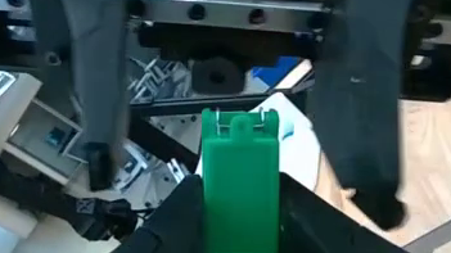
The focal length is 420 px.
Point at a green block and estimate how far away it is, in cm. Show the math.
Pixel: (240, 144)
Opposite edges: (204, 199), (278, 199)
Size in pixels = 278 - 204 = 74 px
Real size: about 1.6 cm
Distance from the camera = focal length * real size / size in pixels = 420 * 1.6 / 74 = 9.1 cm
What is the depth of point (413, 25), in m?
0.123
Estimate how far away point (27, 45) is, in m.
0.160
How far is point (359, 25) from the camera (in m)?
0.109
